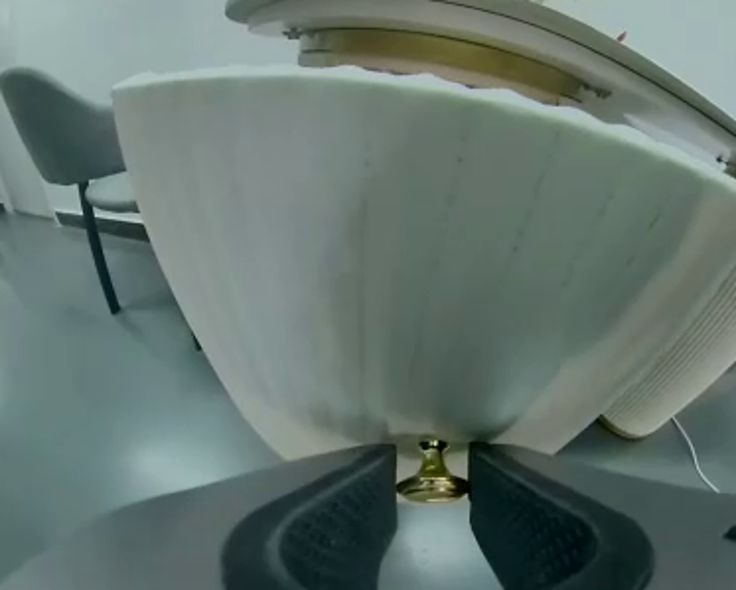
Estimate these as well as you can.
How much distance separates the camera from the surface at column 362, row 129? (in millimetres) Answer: roughly 60 mm
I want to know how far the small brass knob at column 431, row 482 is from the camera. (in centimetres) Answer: roughly 10.3 cm
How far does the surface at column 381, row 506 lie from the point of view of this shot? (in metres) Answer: roughly 0.100 m
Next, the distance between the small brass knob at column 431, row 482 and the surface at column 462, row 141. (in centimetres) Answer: roughly 11.6 cm
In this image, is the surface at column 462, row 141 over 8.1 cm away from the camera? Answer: no
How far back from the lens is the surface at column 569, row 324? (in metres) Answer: roughly 0.076 m
